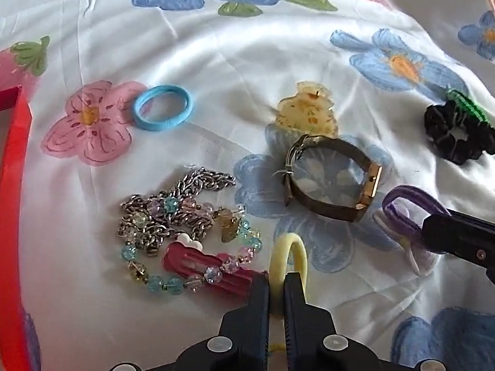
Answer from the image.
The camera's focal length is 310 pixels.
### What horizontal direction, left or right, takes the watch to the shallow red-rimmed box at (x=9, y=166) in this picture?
Left.

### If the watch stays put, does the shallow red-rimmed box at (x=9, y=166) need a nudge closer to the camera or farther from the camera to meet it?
Farther.

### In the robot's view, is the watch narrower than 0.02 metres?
No.

